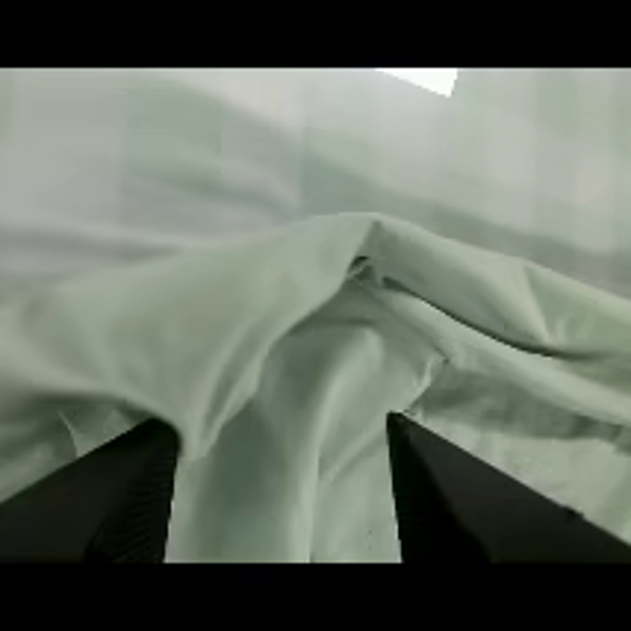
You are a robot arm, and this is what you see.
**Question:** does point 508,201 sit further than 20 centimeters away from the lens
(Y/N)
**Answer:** Y

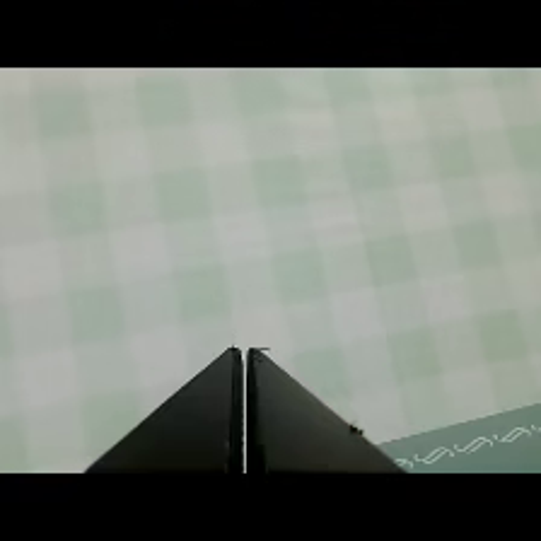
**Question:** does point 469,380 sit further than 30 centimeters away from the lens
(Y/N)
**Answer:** Y

